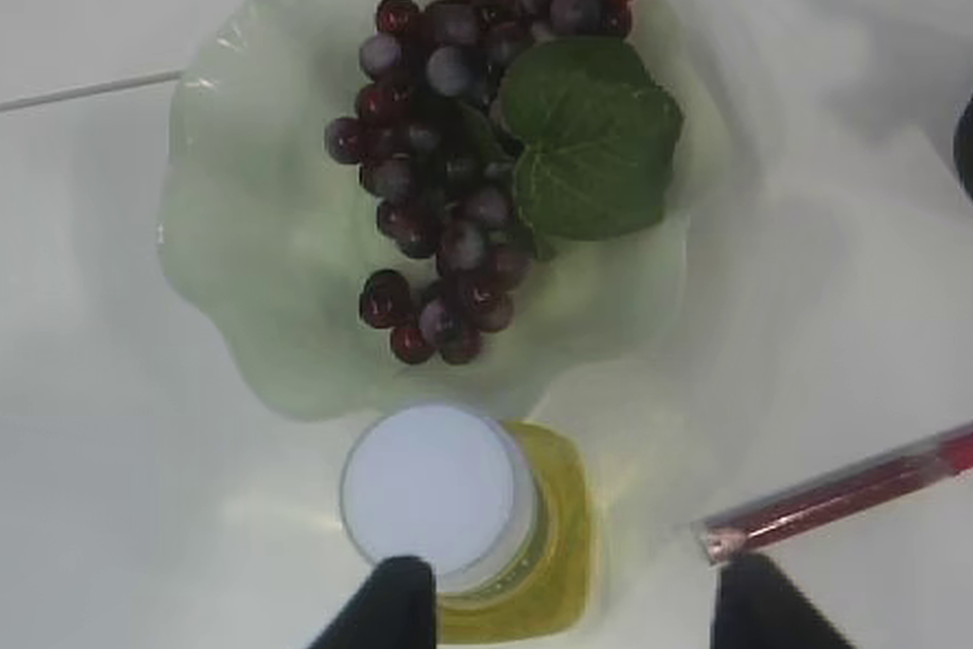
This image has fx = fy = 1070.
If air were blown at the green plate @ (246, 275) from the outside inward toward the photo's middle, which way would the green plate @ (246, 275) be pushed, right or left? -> right
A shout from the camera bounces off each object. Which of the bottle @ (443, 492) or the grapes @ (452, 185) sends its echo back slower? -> the grapes
